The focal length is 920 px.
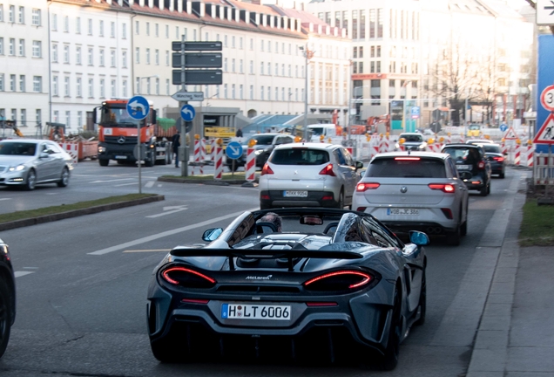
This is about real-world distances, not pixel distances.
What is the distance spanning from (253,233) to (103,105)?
132 ft

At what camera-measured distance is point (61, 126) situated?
63.6 metres

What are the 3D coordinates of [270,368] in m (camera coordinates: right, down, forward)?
(-0.05, 1.26, 6.43)

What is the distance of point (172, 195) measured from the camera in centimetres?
2661

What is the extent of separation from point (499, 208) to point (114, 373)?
58.6 ft

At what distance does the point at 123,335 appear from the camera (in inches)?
301

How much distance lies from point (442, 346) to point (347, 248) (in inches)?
53.8

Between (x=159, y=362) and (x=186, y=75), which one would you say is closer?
(x=159, y=362)

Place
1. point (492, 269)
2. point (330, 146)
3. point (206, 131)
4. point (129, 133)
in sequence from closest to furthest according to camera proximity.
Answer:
point (492, 269), point (330, 146), point (129, 133), point (206, 131)

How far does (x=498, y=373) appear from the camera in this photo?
6102 mm

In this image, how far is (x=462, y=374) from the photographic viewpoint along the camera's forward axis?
6.26 m

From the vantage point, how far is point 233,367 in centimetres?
647

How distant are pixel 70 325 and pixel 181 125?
26.1m

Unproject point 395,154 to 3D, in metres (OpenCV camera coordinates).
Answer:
(1.92, -0.54, 14.86)

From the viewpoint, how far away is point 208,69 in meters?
34.8

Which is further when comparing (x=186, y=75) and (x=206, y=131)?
(x=206, y=131)

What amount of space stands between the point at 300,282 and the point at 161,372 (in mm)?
1246

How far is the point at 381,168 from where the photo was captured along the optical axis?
48.7 ft

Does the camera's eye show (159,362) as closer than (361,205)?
Yes

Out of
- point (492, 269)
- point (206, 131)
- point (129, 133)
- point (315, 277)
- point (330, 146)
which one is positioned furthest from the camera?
point (206, 131)

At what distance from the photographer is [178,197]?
25.6 m

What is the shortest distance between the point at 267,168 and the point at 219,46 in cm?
1402

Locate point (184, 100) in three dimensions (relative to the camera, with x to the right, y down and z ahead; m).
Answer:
(-3.35, -3.16, 33.28)
